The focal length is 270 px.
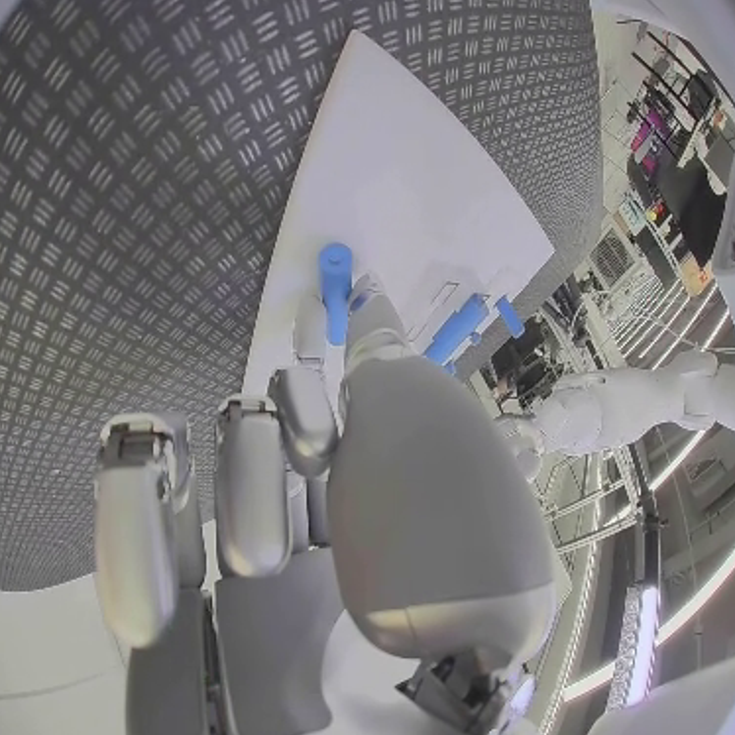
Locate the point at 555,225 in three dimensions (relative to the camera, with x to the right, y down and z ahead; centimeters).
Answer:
(22.6, -13.9, 25.8)

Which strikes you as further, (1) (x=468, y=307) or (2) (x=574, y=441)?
(2) (x=574, y=441)

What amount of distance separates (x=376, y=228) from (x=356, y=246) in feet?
0.038

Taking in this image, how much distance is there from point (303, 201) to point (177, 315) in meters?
0.062

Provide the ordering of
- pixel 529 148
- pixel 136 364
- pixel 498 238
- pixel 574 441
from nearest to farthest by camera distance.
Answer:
pixel 136 364 → pixel 529 148 → pixel 498 238 → pixel 574 441

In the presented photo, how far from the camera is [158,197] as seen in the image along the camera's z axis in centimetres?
5.7

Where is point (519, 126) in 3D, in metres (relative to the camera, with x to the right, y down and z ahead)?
(0.086, -0.108, 0.113)

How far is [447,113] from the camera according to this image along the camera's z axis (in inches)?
3.52

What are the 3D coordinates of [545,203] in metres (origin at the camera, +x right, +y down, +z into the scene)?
(0.166, -0.124, 0.200)

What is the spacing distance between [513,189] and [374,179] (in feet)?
0.393

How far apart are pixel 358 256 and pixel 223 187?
70 mm

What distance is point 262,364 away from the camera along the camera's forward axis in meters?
0.147

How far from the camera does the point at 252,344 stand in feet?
0.430

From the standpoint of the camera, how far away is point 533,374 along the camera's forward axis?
181.3 centimetres

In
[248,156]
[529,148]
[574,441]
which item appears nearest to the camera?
[248,156]

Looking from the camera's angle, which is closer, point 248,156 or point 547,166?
point 248,156

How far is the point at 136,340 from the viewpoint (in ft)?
0.275

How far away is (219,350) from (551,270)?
0.521 metres

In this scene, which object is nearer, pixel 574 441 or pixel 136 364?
pixel 136 364

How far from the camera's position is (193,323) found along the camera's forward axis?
0.099 meters

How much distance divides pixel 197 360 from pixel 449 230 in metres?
0.152

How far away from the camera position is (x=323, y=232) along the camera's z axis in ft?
0.343

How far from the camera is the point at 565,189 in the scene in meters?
0.198
